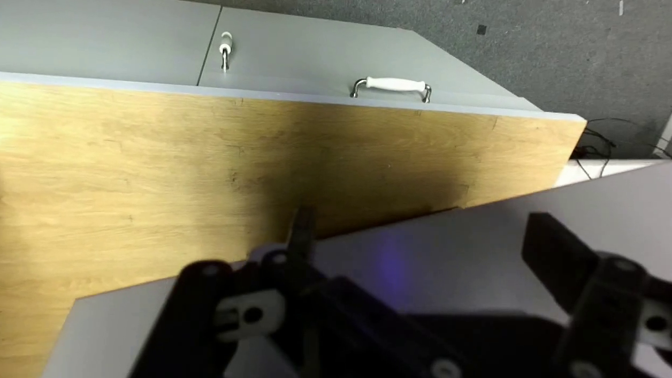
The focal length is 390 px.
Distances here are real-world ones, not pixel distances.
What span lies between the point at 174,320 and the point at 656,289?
0.130m

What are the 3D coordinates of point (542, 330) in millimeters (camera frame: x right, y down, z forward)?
(48, 33, 91)

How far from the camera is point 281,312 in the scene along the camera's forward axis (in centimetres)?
10.9

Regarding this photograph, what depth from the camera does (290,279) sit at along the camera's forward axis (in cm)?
11.1

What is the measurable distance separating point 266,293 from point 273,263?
0.033 feet

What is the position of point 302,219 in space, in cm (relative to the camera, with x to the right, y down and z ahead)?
(-1.3, 1.2, 15.2)

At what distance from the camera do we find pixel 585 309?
8.9 centimetres

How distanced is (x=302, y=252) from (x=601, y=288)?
0.085 meters

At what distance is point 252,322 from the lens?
0.117 m

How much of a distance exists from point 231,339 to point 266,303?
0.016 metres

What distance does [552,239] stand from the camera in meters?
0.138

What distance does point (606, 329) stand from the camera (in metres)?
0.083

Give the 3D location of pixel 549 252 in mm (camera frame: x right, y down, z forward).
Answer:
(77, 23, 141)

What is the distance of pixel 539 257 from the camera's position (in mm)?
148

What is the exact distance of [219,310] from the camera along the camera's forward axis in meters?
0.106

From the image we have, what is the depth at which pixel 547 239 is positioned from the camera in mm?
141
